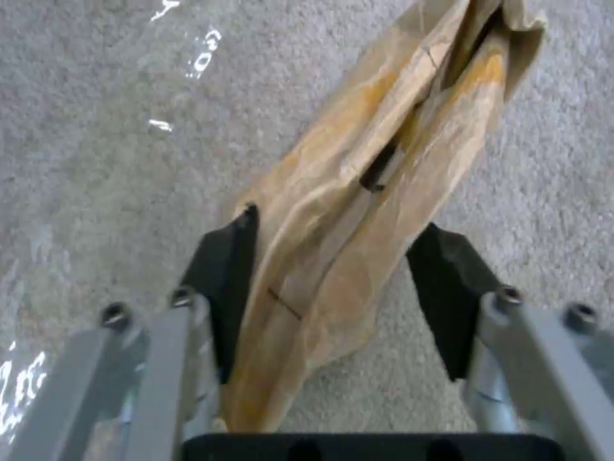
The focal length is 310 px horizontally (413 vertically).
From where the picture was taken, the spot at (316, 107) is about 17.3 cm away.
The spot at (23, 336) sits 14.4 cm from the camera.
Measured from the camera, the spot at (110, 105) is 16.8 cm away.
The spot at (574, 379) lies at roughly 6.1 cm from the camera.
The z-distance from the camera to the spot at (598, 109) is 18.2 cm.
